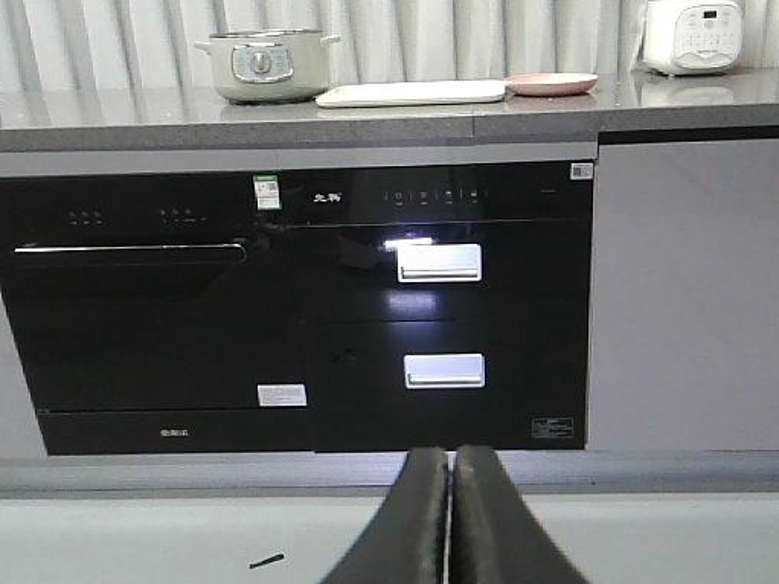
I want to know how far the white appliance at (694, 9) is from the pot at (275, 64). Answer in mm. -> 900 millimeters.
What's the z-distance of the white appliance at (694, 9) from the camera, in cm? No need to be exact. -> 165 centimeters.
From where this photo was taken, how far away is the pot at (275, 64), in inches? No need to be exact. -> 60 inches.
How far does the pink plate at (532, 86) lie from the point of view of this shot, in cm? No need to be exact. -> 150 centimeters.
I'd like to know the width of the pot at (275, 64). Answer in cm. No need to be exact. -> 13 centimeters.
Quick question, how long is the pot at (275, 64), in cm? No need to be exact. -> 23 centimeters.
